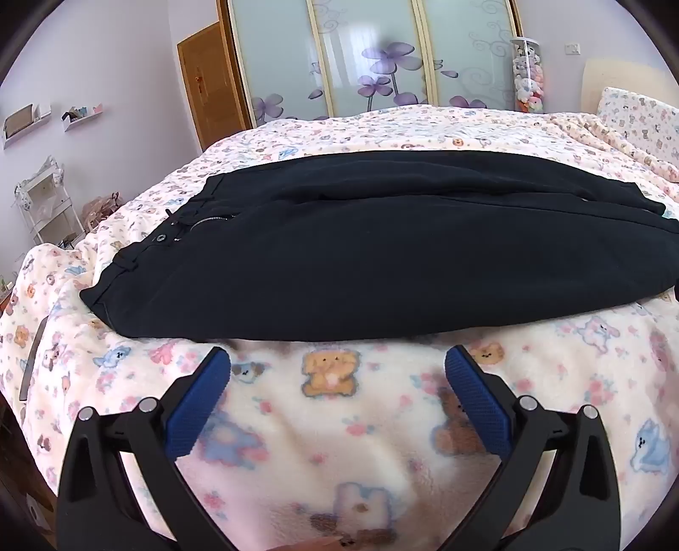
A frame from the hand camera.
> Work out whether the surface at (371,152) or the surface at (368,296) is the more distant one. Answer in a sentence.
The more distant is the surface at (371,152).
> Which is closest to the camera between the surface at (373,103) and the surface at (495,400)? Answer in a sentence.
The surface at (495,400) is in front.
> The surface at (464,432) vs the surface at (447,247): is the first one nearer the camera?
Yes.
> What's the depth to the surface at (334,461)? In cm, please. Tell me briefly.
Close to 8.6cm.
> how far is it the surface at (334,461) to the surface at (368,296)
In cm, please. Tell me briefly.
9.7cm
